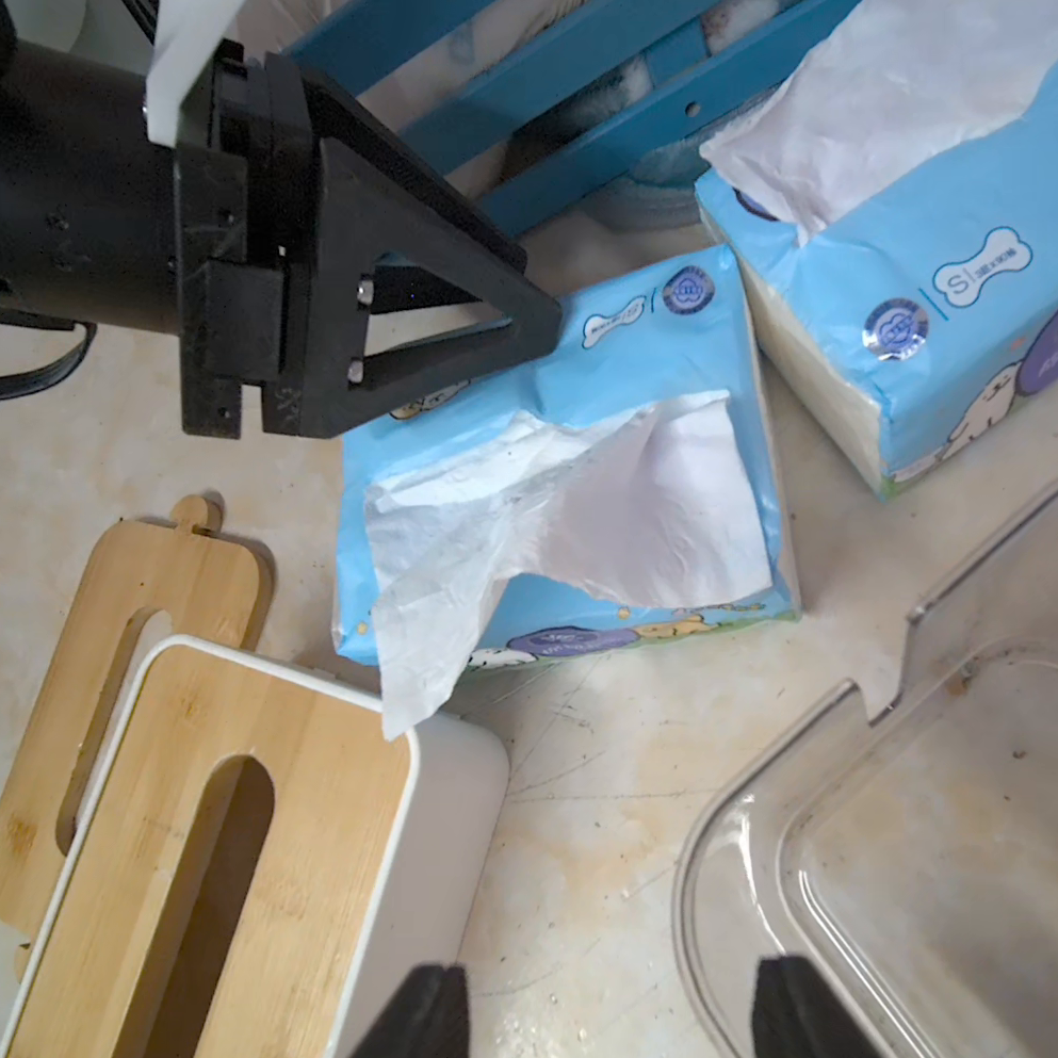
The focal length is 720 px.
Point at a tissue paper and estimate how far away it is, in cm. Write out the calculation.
Position in the image: (618, 506)
Edge pixels: (372, 608), (740, 460)
Apparent size = sqrt((740 - 372)**2 + (608 - 460)**2) = 397 px
Real size ~ 11.0 cm
Depth = focal length * real size / apparent size = 720 * 11.0 / 397 = 19.9 cm
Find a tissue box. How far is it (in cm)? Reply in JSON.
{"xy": [945, 303], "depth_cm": 18.2}
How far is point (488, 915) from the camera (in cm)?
24.3
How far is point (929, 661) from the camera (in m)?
0.22
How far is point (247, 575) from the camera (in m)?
0.31
